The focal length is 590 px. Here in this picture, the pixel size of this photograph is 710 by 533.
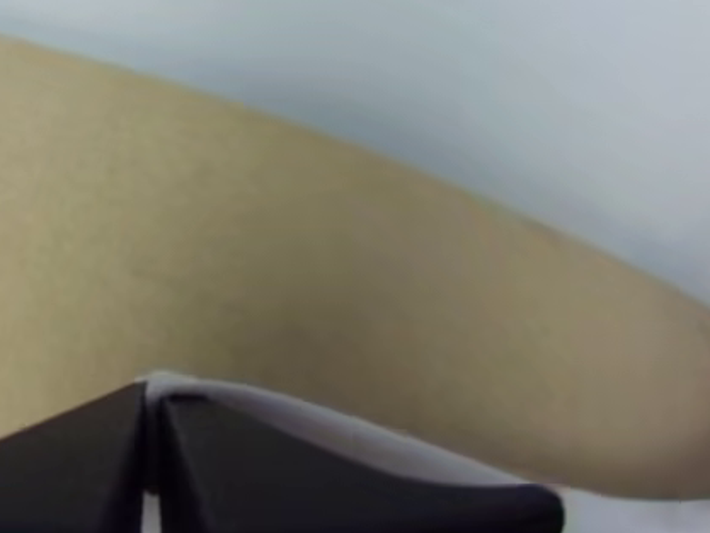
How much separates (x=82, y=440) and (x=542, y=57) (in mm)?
378

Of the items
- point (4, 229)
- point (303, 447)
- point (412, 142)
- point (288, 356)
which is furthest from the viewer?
point (412, 142)

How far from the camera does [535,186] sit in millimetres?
474

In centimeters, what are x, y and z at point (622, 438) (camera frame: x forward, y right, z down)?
(37.3, 19.7, 11.7)

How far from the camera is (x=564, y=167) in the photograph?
0.460 metres

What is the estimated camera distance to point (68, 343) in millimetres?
199

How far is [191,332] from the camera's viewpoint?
0.233m

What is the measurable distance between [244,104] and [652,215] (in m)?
0.423

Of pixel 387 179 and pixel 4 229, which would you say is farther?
pixel 387 179

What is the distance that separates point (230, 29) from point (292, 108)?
2.77 inches

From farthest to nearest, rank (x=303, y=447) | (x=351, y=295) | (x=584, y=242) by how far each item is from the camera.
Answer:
(x=584, y=242) → (x=351, y=295) → (x=303, y=447)

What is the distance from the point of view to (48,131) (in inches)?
9.71

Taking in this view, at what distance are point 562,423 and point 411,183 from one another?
0.181 metres

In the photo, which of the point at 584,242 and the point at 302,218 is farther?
the point at 584,242

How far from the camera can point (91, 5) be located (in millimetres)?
279

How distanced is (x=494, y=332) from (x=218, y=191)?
18.2 centimetres

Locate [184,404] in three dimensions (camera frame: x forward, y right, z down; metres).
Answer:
(0.087, -0.026, 0.022)

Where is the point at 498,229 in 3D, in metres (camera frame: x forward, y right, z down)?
(0.417, 0.105, -0.025)

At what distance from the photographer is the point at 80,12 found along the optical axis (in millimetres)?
280

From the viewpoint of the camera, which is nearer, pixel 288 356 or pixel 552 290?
pixel 288 356

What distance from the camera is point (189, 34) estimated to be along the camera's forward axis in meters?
0.310

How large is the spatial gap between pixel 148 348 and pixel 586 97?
35.1cm

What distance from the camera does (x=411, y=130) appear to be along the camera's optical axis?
1.320 feet
